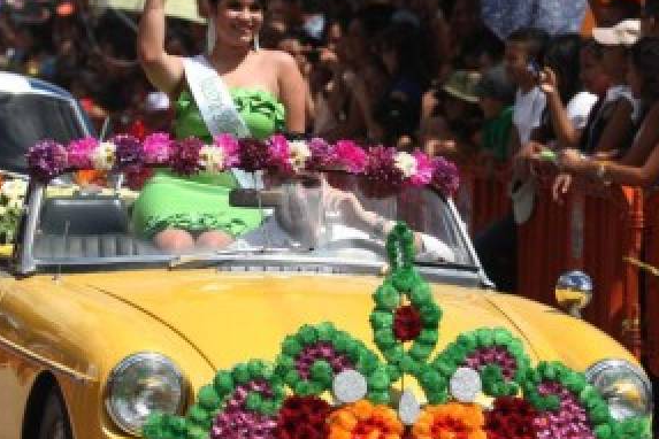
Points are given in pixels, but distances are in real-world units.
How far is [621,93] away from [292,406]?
234 inches

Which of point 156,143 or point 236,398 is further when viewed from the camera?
point 156,143

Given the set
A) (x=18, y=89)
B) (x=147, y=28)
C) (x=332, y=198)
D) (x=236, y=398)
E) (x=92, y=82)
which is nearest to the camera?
(x=236, y=398)

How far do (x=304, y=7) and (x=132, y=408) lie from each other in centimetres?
1304

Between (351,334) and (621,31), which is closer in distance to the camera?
(351,334)

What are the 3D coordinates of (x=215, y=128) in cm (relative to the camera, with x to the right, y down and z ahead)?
(-44, -35, 969)

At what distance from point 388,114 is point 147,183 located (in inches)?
260

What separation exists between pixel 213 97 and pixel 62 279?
6.00 ft

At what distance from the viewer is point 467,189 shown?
1400 cm

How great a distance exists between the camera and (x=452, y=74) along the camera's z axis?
14.7 meters

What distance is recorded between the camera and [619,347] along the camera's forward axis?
7621 millimetres

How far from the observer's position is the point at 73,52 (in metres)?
22.6

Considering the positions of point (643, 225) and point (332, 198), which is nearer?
point (332, 198)

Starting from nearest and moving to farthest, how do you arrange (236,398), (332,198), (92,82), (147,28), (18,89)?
(236,398) < (332,198) < (147,28) < (18,89) < (92,82)

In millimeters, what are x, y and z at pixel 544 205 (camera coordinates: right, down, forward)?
(1072, -72, 12676)

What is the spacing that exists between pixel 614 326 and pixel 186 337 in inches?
194

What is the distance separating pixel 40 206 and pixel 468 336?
6.71ft

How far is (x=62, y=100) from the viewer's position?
1269cm

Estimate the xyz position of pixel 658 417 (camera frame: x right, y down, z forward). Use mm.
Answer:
(1537, 927, 11916)

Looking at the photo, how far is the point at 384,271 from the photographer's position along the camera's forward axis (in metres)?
8.17

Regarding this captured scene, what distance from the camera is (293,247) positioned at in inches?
326

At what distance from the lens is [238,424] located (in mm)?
6820

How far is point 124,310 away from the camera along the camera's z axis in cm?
744
